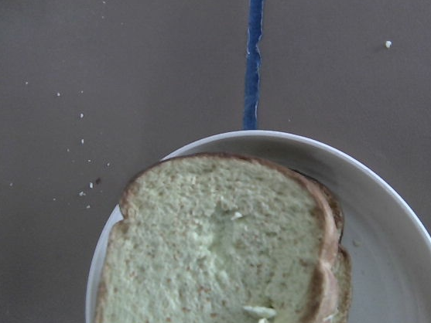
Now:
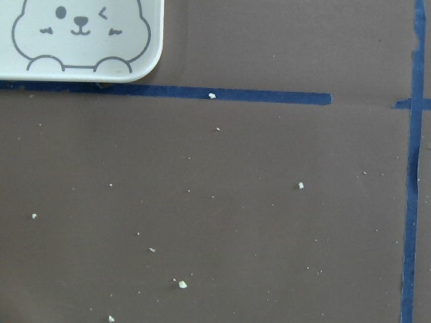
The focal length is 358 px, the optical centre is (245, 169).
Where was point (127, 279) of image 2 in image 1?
out of view
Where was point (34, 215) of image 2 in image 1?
[389, 46]
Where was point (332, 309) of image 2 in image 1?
out of view
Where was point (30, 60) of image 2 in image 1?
out of view
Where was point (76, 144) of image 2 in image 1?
out of view
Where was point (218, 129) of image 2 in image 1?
out of view
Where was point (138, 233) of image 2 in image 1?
out of view
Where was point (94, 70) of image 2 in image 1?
out of view
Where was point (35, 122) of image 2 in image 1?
out of view
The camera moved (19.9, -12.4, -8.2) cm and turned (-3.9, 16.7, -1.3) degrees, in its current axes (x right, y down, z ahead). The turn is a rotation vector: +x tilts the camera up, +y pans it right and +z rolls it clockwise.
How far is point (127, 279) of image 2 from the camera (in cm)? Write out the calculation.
Same point in image 1: out of view, so can't triangulate
Depth ~ 29.8 cm
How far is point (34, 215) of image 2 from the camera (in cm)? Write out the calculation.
Same point in image 1: (389, 46)
Lens distortion: small
With the camera's turn undone = (389, 46) rotated by (3.9, -16.7, 1.3) degrees = (282, 30)
Parallax in x = 282 - 34 = 248 px
Pixels from centre = 282 - 245 = 37 px
Depth = (focal length * move right - pixels from centre * move ahead) / parallax = (358 * 19.9 - 37 * (-8.2)) / 248 = (7124.2 - (-303.4)) / 248 = 7427.6 / 248 = 30.0 cm
